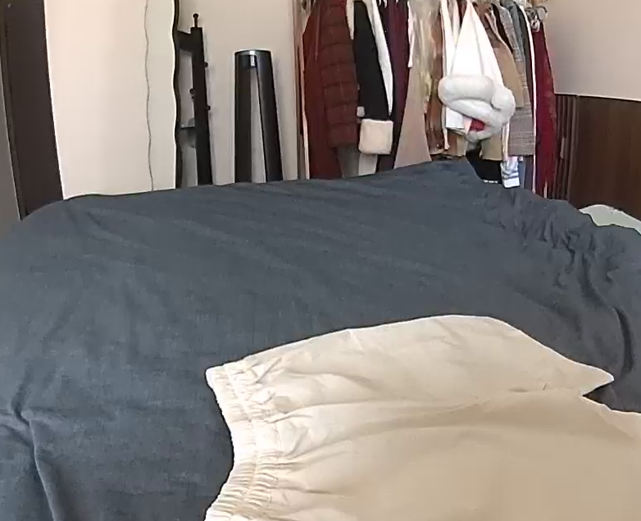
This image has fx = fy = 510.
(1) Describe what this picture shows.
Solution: A pale garment with a gathered elastic edge lies on a bed with a dark cover, with a rack of hanging clothes and a tall dark column-shaped object behind it.
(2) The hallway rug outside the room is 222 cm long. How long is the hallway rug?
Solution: The hallway rug is 222 cm long.
(3) I'd like to know which is nearer the camera: the spot at [434, 506] or the bed near [122, 344].
Solution: The spot at [434, 506]
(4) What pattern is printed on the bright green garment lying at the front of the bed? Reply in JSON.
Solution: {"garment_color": "cream", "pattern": "none, it is plain", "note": "The garment at the front of the bed is cream, not bright green."}
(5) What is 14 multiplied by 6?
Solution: 14 multiplied by 6 is 84.
